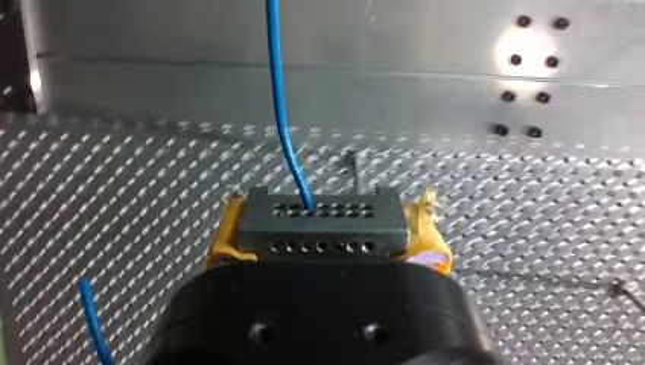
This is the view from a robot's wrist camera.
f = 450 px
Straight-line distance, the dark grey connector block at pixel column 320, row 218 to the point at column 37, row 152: 42.9 cm.
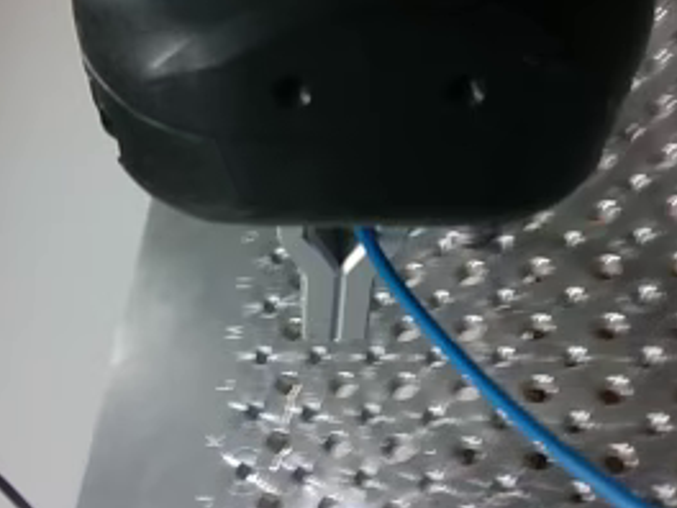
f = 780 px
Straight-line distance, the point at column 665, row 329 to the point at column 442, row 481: 7.9 cm.
